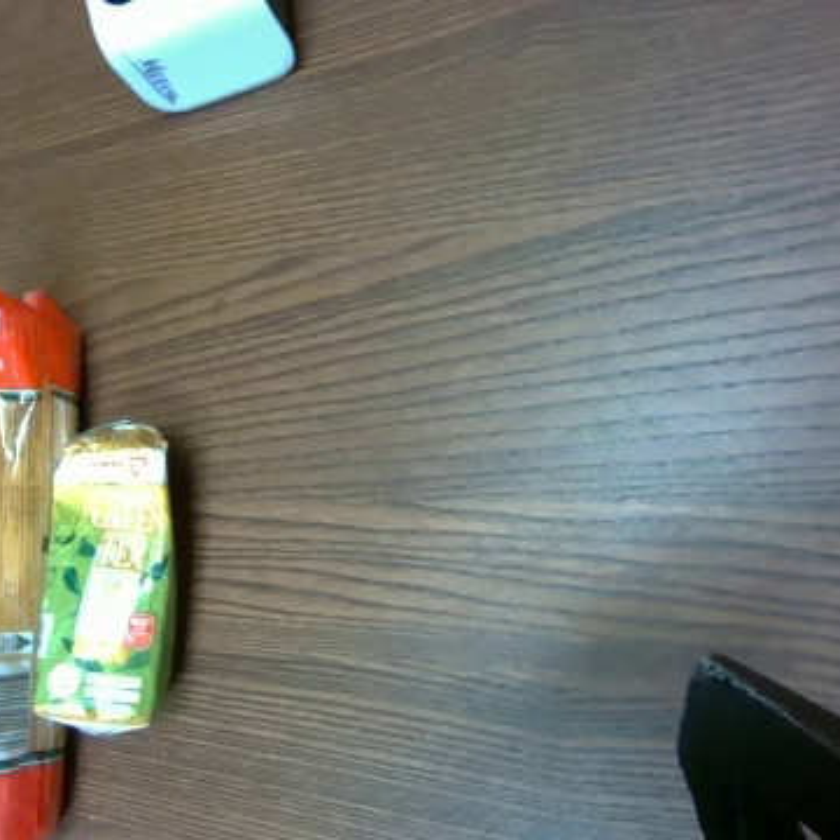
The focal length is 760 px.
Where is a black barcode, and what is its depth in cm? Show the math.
Pixel: (3, 680)
Edges: (2, 666), (2, 759)
Span in pixels = 759 - 666 = 93 px
True span ≈ 4.2 cm
Depth = focal length * true span / span in pixels = 760 * 4.2 / 93 = 34.3 cm
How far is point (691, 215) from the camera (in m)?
0.30
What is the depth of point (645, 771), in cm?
28.1
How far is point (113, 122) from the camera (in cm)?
43.6
